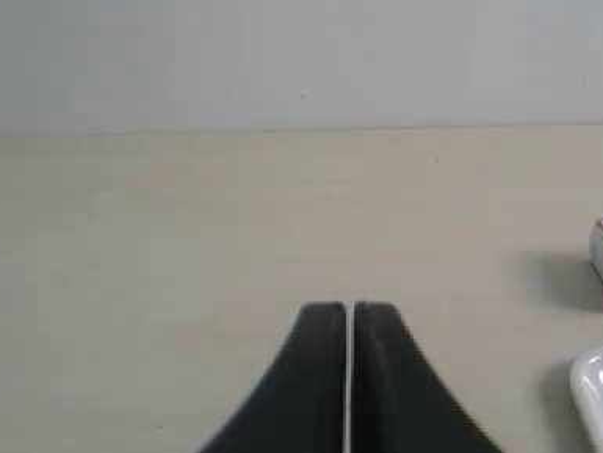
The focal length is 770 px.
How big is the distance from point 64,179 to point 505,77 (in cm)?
37.8

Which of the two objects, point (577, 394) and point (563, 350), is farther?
point (563, 350)

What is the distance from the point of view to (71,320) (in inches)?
18.57

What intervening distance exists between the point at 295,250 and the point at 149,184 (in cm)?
15.5

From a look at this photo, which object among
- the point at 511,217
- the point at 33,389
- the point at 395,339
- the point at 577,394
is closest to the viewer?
the point at 395,339

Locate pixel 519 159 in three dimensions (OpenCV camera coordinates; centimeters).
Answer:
(17.9, -5.5, 62.4)

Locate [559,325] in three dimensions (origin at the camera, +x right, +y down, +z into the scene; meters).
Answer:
(0.149, 0.056, 0.444)

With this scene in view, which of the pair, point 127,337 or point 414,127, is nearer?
point 127,337

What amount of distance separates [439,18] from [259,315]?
313 millimetres

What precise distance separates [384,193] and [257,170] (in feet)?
0.36

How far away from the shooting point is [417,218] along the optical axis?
0.55 m

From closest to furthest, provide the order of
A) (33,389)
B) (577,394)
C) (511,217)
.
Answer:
(577,394) < (33,389) < (511,217)

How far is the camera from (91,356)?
443mm

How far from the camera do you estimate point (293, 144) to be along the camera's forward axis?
0.67m

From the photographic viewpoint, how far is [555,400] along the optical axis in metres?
0.40

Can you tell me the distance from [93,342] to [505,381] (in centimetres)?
22.9

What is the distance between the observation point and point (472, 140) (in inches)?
25.97

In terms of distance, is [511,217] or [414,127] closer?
[511,217]

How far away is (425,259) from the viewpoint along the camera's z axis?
0.51 m

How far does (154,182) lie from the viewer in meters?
0.62

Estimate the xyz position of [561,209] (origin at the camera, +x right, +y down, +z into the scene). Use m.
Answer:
(0.189, -0.012, 0.553)

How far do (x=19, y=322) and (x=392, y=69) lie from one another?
0.36 meters

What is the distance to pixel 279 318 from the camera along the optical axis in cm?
46.1
